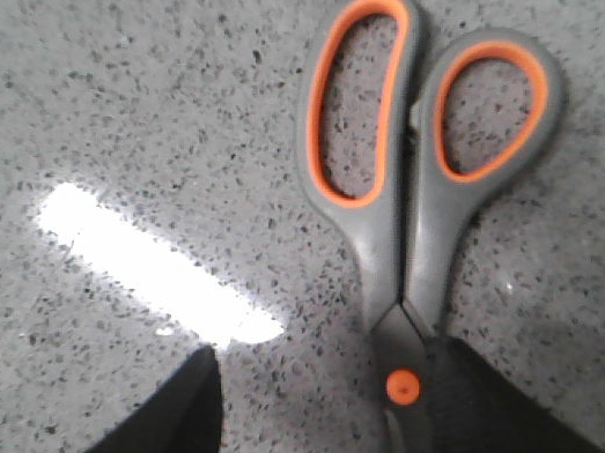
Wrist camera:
**Question:** From where this photo was taken, how far away is the spot at pixel (281,54), in meters? Digits only.
**Answer:** 0.185

**Question:** From where this photo was taken, how far away is the spot at pixel (48,110), in meters? Digits only.
**Answer:** 0.194

**Question:** From where this photo was taken, how far away is the spot at pixel (94,88), in meters? Digits only.
**Answer:** 0.193

**Question:** From where this photo was taken, how far away is the spot at pixel (34,42), in meters? Digits only.
**Answer:** 0.197

